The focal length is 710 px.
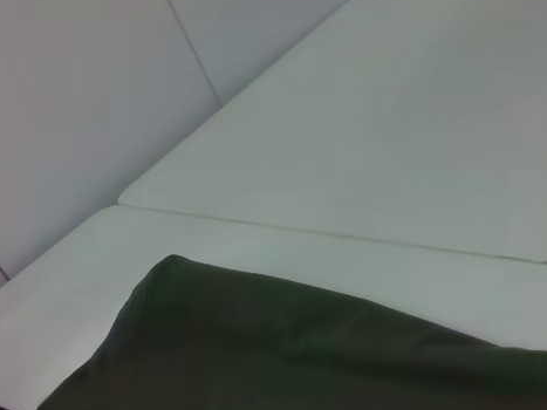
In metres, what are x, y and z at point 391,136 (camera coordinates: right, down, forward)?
(0.121, -0.070, 0.728)

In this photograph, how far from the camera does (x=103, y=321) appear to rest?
67.5cm

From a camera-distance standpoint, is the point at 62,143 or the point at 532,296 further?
the point at 62,143

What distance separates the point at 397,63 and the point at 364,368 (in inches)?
20.49

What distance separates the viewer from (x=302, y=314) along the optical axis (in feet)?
1.757

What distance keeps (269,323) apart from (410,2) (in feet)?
2.219

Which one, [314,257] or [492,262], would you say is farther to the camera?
[314,257]

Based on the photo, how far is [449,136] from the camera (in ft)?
2.218

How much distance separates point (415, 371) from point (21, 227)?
0.608 m

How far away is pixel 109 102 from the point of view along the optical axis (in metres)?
0.949

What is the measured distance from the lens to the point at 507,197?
554 millimetres

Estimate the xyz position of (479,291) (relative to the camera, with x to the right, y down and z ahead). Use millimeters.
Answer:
(138, 58, 477)

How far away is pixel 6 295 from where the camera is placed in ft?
2.733

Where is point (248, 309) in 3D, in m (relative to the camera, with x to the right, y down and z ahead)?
(-0.020, 0.085, 0.571)

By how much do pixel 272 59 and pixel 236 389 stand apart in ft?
2.381

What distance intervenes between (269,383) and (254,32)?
2.372 ft

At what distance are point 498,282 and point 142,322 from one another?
0.305 meters

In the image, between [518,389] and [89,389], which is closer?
[518,389]

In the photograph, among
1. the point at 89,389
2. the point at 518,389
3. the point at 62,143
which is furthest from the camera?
the point at 62,143

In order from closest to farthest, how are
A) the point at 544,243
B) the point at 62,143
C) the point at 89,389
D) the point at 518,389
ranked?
the point at 518,389
the point at 544,243
the point at 89,389
the point at 62,143

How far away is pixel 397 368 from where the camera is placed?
1.468 feet

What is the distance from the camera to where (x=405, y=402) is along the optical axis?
421mm

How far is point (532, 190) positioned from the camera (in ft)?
1.798
